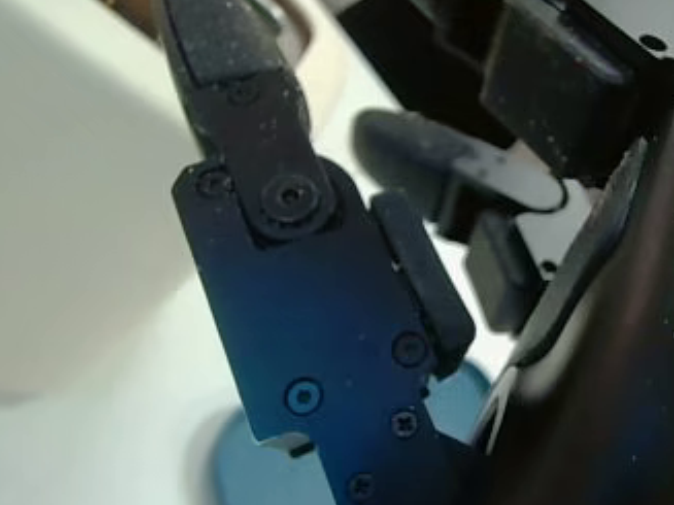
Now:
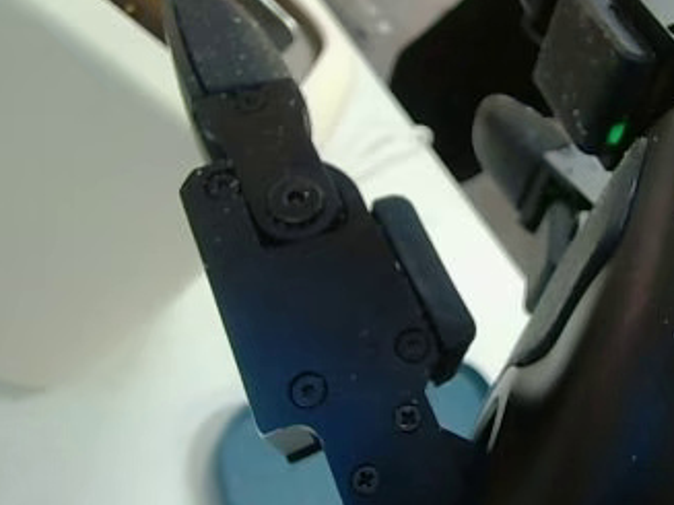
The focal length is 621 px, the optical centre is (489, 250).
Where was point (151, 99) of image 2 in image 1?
[138, 99]
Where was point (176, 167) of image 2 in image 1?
[161, 165]
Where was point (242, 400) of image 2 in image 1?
[237, 405]
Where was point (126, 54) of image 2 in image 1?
[105, 47]
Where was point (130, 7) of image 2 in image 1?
out of view
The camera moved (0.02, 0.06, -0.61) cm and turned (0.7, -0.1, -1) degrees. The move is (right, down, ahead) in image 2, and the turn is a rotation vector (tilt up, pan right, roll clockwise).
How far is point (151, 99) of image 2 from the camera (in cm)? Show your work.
Match in image 1: (138, 99)
Lens distortion: small
Without the rotation = (138, 99) rotated by (-0.7, 0.1, 1) degrees = (143, 101)
Shift in x = 143 − 151 = -8 px, too small to triangulate
Depth ≈ 15.6 cm
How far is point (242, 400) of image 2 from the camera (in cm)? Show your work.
Match in image 1: (237, 405)
Lens distortion: small
Without the rotation = (237, 405) rotated by (-0.7, 0.1, 1) degrees = (235, 409)
Shift in y = 409 − 400 = 9 px, too small to triangulate
Depth ≈ 31.6 cm
